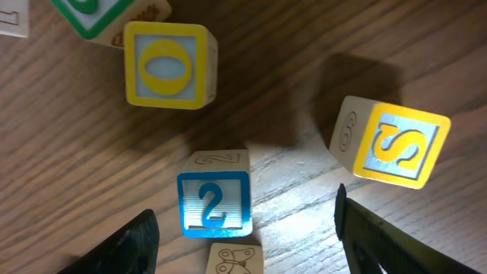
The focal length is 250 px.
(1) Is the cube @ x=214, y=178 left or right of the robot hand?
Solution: Left, as far as I can tell.
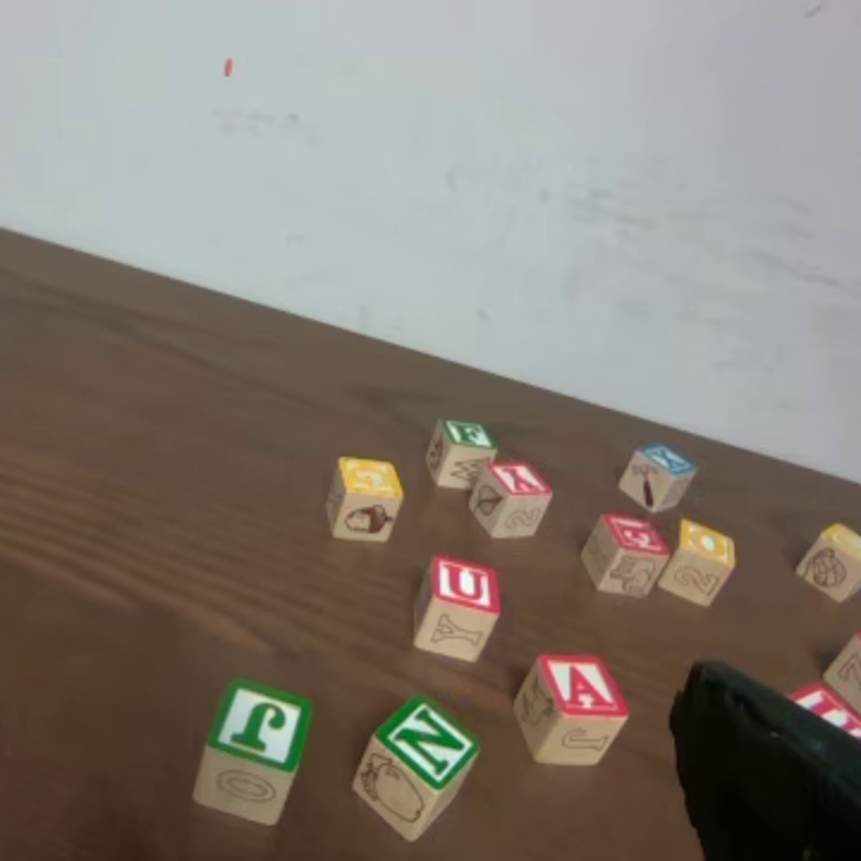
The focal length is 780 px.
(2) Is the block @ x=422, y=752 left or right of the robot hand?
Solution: Right, as far as I can tell.
